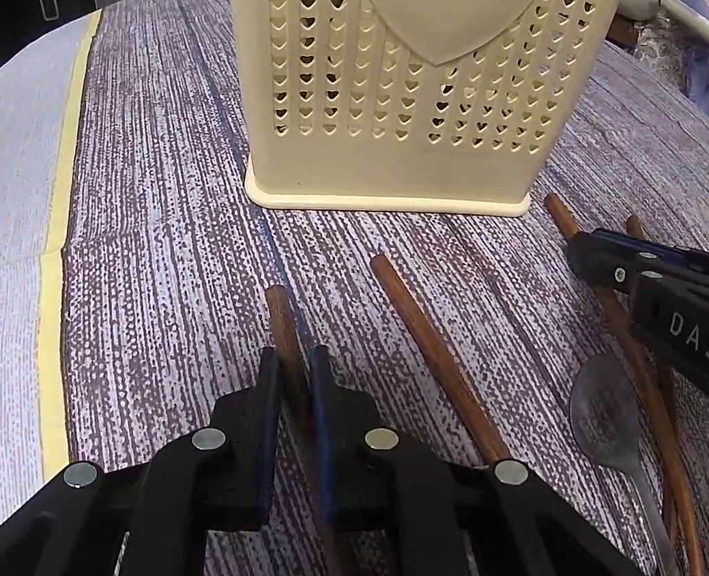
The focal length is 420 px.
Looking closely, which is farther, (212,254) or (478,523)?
(212,254)

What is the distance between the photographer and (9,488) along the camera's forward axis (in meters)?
0.088

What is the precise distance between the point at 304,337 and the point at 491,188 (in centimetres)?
10.1

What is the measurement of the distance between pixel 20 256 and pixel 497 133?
0.203 metres

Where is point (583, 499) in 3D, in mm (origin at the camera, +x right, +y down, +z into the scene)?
(79, 71, 112)

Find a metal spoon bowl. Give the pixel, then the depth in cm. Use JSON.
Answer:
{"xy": [604, 422], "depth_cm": 12.8}

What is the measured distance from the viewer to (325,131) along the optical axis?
0.464 ft

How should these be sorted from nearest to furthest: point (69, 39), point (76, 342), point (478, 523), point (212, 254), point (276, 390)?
point (478, 523), point (276, 390), point (76, 342), point (212, 254), point (69, 39)

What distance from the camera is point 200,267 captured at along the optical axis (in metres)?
0.147

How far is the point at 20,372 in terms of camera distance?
0.111m

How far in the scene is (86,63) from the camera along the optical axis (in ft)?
0.769

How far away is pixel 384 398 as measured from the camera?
5.02 inches

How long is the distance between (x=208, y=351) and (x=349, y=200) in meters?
0.083

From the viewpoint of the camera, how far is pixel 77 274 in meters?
0.137

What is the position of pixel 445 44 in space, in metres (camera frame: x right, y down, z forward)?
(0.031, -0.074, 0.112)

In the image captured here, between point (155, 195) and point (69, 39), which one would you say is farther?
point (69, 39)

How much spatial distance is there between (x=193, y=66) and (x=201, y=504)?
269 millimetres

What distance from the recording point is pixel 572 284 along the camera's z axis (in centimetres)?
16.3

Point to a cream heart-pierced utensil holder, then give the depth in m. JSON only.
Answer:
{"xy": [430, 67], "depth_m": 0.121}
